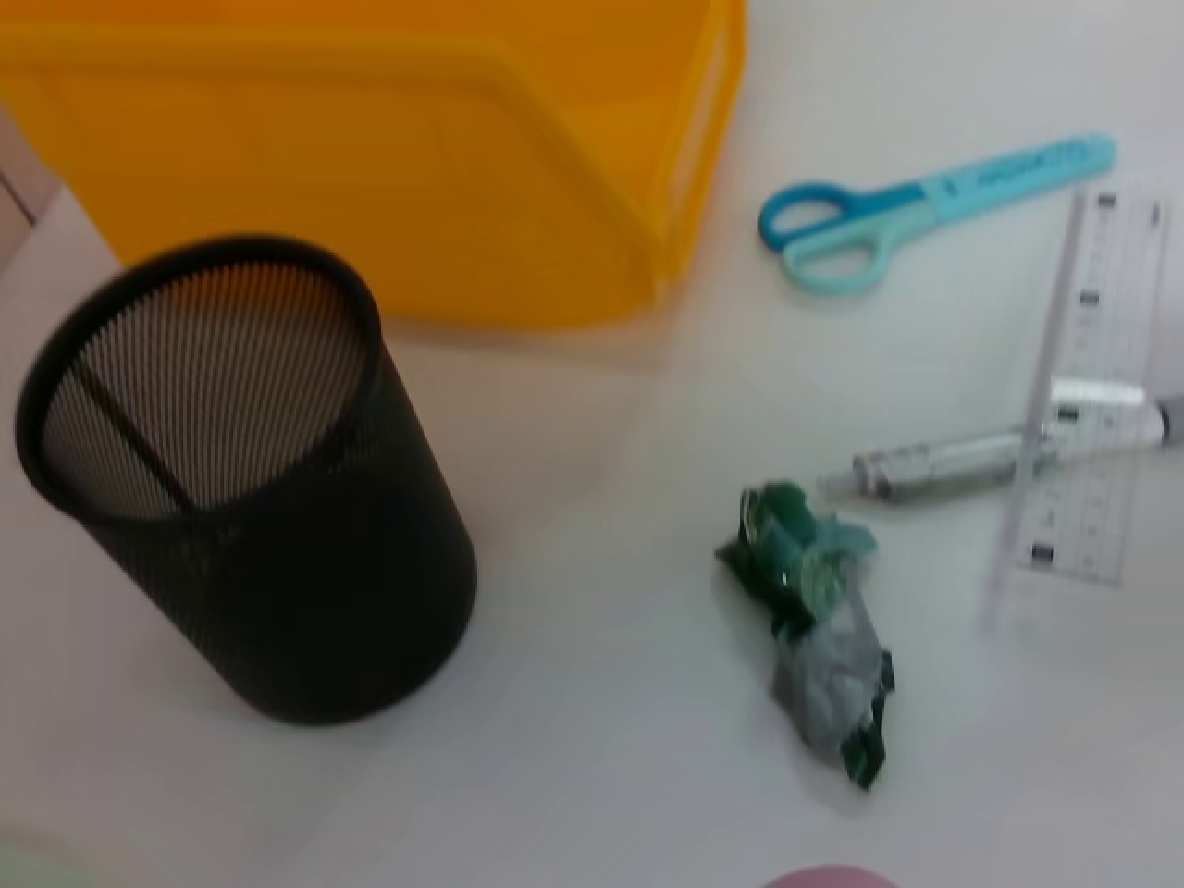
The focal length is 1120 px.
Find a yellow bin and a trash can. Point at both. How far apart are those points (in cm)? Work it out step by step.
Yellow bin: pixel (504, 158), depth ≈ 31.0 cm
Trash can: pixel (215, 415), depth ≈ 30.3 cm
Difference in the image plane ≈ 10.5 cm
Depth difference = 31.0 - 30.3 = 0.7 cm
Distance = √(difference in the image plane² + depth difference²) = √(10.5² + 0.7²) = 10.5 cm
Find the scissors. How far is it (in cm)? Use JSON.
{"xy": [877, 221], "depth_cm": 38.0}
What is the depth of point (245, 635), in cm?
26.9
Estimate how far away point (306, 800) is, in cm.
29.9
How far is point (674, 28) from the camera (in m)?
0.40
